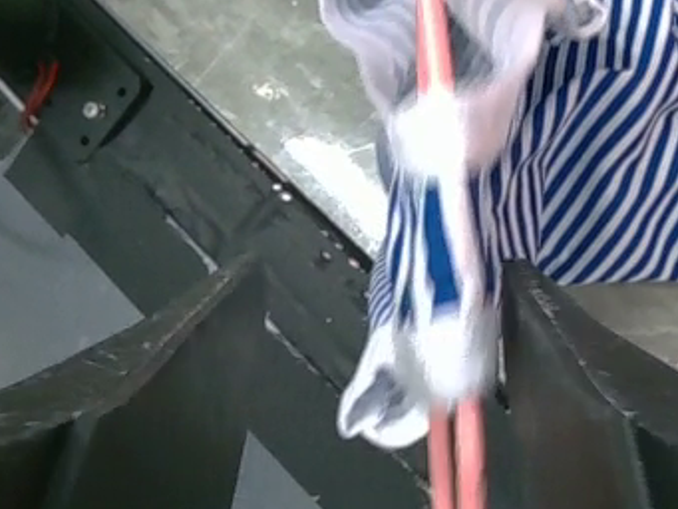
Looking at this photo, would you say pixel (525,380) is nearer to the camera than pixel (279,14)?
Yes
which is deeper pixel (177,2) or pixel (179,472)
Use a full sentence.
Of the two, pixel (177,2) and pixel (179,472), the farther is pixel (177,2).
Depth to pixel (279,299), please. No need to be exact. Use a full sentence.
The distance from the camera to pixel (279,299) comes out to 46 cm.
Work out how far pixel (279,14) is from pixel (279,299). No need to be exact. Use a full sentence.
The actual distance between pixel (279,14) and pixel (279,299) is close to 17 cm.
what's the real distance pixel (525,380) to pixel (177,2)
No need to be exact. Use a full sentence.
The estimated distance from pixel (177,2) to pixel (525,380) is 43 cm.
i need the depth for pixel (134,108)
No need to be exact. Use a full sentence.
The distance from the camera to pixel (134,108) is 50 cm.
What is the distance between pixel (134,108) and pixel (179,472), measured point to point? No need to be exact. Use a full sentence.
The estimated distance from pixel (179,472) to pixel (134,108) is 43 cm.
